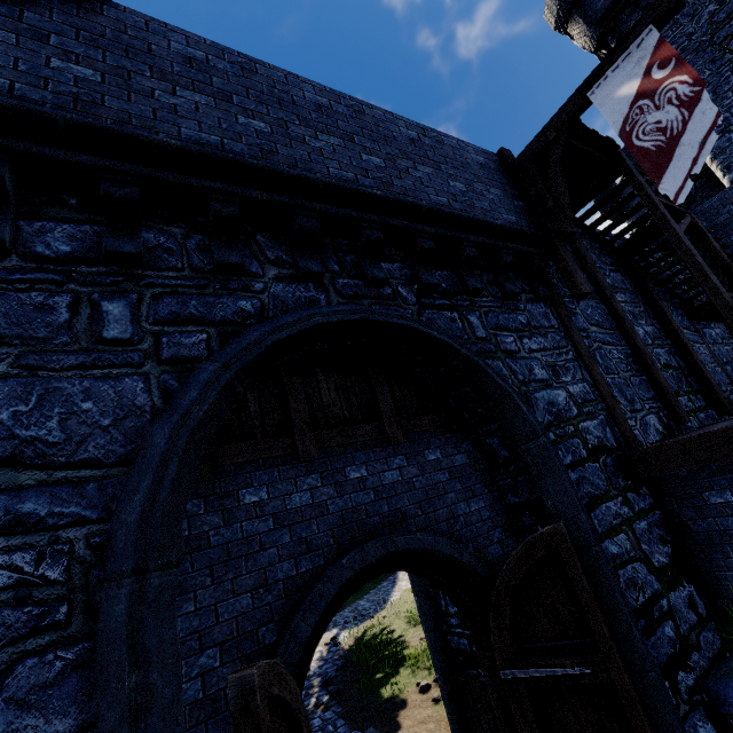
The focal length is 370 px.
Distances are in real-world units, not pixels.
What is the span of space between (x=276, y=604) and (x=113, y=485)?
83.3 inches

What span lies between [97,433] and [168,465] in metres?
0.67

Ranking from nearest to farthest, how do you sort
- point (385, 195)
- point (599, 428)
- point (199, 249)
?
1. point (199, 249)
2. point (385, 195)
3. point (599, 428)

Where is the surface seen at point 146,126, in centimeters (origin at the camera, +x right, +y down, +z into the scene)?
(-241, -262, 400)

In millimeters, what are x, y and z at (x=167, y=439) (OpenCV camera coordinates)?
(-1611, 589, 2971)

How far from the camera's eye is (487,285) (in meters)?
6.71

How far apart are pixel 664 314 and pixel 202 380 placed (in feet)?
37.0

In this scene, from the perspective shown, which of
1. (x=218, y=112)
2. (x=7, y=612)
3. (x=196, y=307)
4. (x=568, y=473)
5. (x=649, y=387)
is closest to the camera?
(x=7, y=612)

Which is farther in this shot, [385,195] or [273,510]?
[385,195]

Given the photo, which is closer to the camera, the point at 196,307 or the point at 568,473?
the point at 196,307

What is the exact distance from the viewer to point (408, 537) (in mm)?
4570

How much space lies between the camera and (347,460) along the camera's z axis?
16.2 feet

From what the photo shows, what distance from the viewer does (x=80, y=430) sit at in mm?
2932

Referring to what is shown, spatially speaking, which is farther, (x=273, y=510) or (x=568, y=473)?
(x=568, y=473)

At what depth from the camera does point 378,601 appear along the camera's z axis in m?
18.6

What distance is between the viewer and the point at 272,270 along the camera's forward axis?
4.55 meters

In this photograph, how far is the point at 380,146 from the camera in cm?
619

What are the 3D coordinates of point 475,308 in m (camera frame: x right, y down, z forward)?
(1.86, -0.98, 6.22)

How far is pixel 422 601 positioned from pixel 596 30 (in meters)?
22.4

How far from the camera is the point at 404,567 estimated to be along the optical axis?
185 inches

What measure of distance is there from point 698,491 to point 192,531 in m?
7.27

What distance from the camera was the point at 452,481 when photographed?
560 centimetres

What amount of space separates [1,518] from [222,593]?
2.00 m
